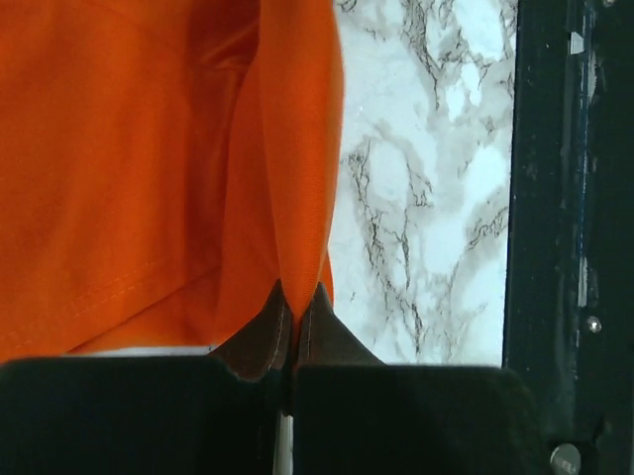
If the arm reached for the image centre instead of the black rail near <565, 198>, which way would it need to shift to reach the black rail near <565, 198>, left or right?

right

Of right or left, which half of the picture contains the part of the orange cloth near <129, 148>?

left

